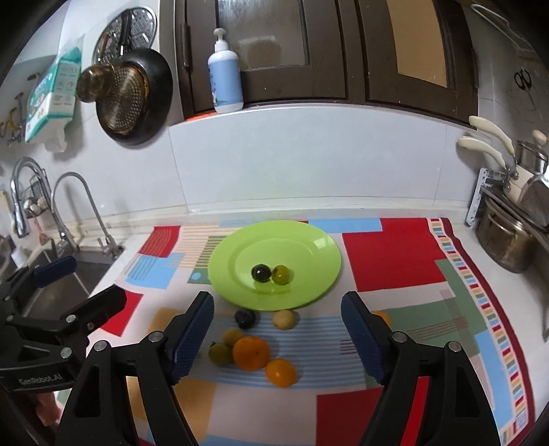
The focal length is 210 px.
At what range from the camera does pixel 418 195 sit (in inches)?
15.70

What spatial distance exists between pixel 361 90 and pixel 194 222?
0.476m

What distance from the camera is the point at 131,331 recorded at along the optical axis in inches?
9.64

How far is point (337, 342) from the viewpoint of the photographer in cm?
22.9

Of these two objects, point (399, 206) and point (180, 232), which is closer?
point (399, 206)

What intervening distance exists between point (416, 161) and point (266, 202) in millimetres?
338

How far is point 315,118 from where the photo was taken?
0.335m

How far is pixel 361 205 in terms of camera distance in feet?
1.364

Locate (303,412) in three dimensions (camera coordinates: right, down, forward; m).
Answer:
(0.027, 0.182, 0.161)

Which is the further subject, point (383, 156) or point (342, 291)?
point (383, 156)

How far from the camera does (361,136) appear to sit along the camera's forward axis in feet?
1.130

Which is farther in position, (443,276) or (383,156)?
(383,156)

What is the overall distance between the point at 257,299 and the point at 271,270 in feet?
0.227

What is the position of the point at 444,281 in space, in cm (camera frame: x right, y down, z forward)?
(28.8, 7.8, 27.6)

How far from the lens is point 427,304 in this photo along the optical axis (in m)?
0.248

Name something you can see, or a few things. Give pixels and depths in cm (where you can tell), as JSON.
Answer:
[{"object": "patchwork-print cloth", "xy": [394, 260], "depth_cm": 33.2}, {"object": "worktop", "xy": [349, 417]}, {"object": "dark fruit", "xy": [245, 318], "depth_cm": 24.8}, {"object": "green plate", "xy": [308, 247], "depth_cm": 37.4}, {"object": "soap bottle", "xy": [224, 73], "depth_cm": 29.6}, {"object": "pale yellow fruit", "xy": [284, 319], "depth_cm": 24.3}]

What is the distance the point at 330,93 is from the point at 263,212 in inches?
11.58

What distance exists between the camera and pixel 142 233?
1.604 feet
